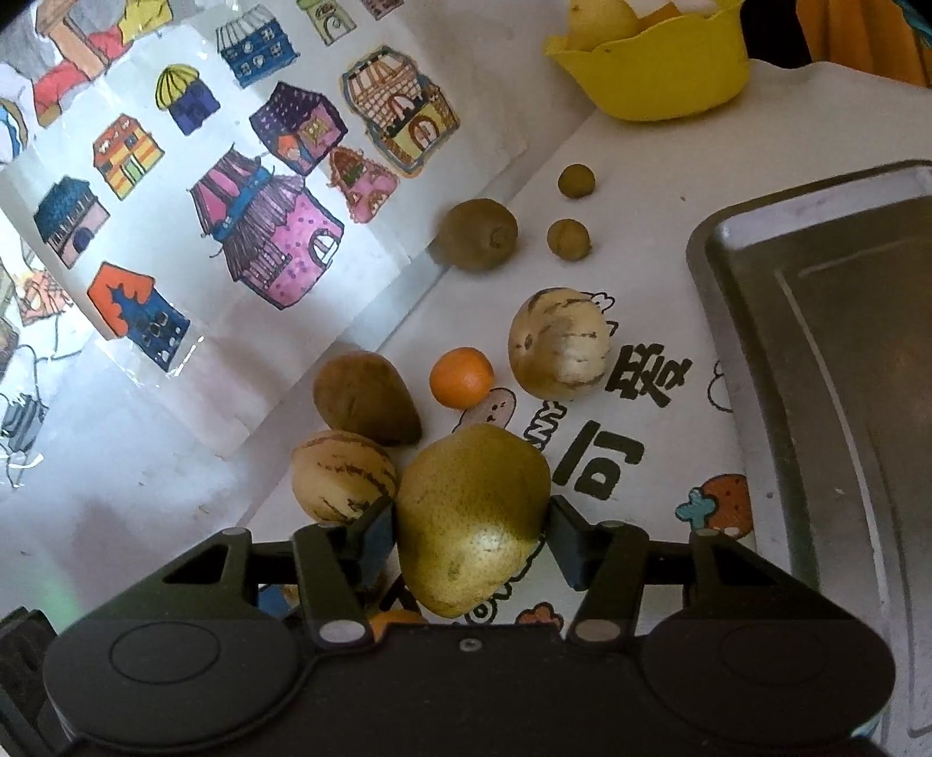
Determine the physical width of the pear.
I'd put it at 2in.
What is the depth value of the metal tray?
I'd estimate 5in.
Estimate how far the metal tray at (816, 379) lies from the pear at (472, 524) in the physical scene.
Best guess: 6in.
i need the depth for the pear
Its depth is about 5in.
